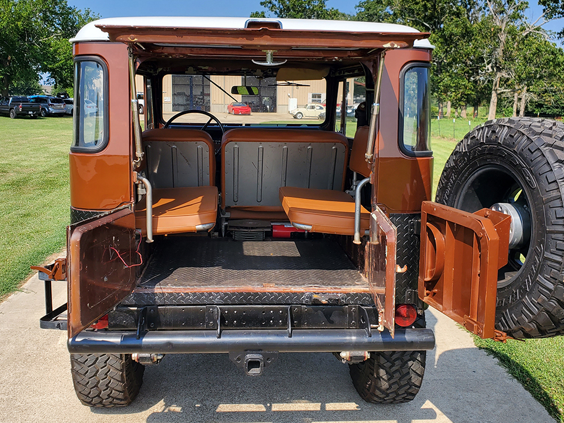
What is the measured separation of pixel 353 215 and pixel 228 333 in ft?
3.68

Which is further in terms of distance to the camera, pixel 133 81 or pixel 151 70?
pixel 151 70

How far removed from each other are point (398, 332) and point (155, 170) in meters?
2.37

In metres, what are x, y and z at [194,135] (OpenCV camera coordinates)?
(-0.67, -0.59, 4.25)

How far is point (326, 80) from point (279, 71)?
2.78 feet

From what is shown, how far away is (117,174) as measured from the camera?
3.13 metres

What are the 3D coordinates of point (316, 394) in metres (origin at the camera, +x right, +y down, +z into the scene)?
(0.24, 1.29, 3.91)

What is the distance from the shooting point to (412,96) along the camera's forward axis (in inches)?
130

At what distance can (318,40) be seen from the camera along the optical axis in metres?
2.89

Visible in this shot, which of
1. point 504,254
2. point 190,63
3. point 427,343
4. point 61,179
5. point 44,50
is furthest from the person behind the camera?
point 44,50

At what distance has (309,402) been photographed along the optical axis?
12.5 feet

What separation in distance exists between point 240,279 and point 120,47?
5.04 ft

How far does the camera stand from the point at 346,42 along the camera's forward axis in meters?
2.90

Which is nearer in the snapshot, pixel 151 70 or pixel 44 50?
pixel 151 70

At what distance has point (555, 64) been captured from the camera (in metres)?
34.8

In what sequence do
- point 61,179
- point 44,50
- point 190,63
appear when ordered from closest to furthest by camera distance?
point 190,63 → point 61,179 → point 44,50

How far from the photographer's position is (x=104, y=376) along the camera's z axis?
11.2ft

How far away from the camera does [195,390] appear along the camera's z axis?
3.88m

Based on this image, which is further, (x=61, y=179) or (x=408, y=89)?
(x=61, y=179)

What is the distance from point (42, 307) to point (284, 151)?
9.55ft

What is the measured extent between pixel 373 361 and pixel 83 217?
201cm

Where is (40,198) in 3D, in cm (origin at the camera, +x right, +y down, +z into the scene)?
(-495, -26, 1111)

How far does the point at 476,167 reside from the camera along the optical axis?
10.3 feet
